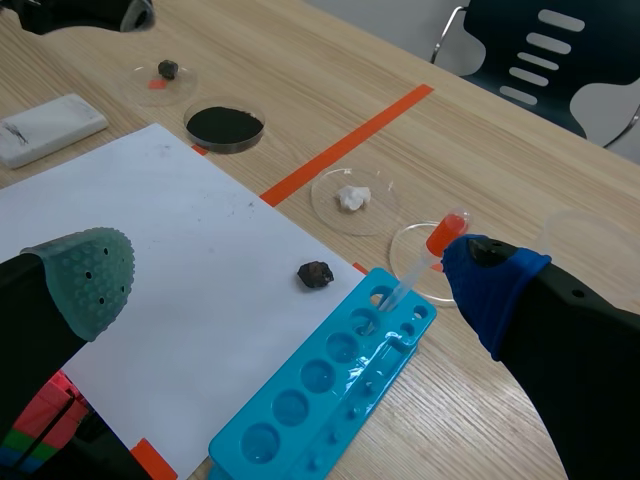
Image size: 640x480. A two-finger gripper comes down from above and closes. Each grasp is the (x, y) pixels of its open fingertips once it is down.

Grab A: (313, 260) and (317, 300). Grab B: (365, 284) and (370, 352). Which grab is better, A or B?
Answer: A

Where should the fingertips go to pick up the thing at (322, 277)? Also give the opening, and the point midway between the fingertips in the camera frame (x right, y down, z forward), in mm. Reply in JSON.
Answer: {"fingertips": [[303, 308], [332, 253]], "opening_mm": 61, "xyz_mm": [-7, 35, 332]}

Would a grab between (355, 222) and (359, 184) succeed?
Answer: Yes

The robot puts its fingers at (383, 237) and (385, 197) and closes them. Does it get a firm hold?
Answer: No

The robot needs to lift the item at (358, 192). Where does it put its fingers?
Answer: [[326, 197], [378, 204]]

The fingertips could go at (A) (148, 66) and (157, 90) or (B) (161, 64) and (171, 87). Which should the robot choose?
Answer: B

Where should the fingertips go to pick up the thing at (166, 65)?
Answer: [[140, 73], [196, 78]]

